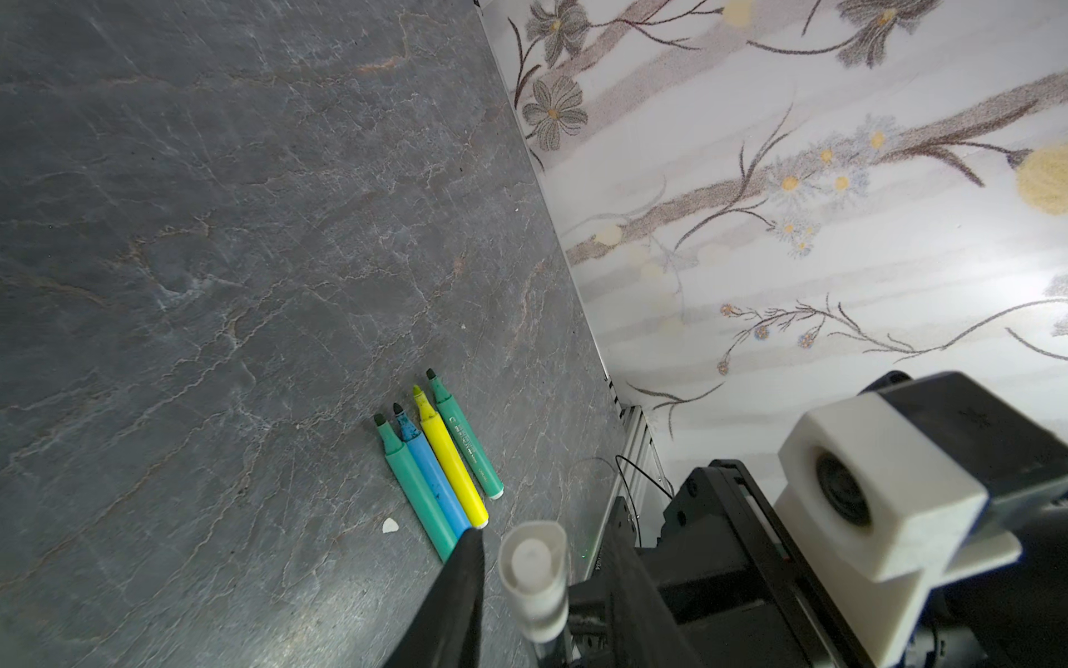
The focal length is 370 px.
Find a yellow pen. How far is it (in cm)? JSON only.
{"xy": [435, 430], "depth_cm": 27.9}
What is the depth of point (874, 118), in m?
0.467
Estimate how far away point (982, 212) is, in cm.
46.2
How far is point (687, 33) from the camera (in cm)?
50.7
